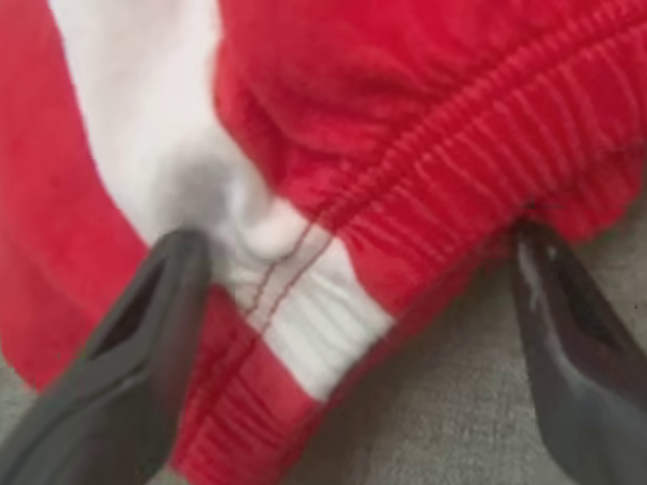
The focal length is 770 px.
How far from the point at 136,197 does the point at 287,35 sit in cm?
3.1

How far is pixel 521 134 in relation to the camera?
88mm

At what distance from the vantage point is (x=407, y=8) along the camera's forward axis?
0.285 feet

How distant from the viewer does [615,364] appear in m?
0.080

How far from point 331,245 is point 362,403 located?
0.121 feet

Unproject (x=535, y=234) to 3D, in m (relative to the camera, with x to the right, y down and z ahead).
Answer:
(0.027, -0.001, 0.098)

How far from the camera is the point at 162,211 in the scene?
0.333 ft

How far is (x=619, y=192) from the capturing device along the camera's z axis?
0.105m

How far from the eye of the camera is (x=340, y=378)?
0.102 meters

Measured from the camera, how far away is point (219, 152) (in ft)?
0.312

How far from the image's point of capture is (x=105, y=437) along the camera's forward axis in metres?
0.079

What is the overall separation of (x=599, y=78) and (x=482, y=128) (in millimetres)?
15

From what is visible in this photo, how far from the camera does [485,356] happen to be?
0.378 ft

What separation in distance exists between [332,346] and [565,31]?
4.8cm

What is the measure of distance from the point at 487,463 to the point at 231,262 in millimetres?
45

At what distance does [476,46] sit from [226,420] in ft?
0.202

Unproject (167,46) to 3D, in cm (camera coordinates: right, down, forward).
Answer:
(-2.0, -2.6, 10.0)

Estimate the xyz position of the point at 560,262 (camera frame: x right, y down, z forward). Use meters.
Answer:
(0.029, 0.003, 0.093)
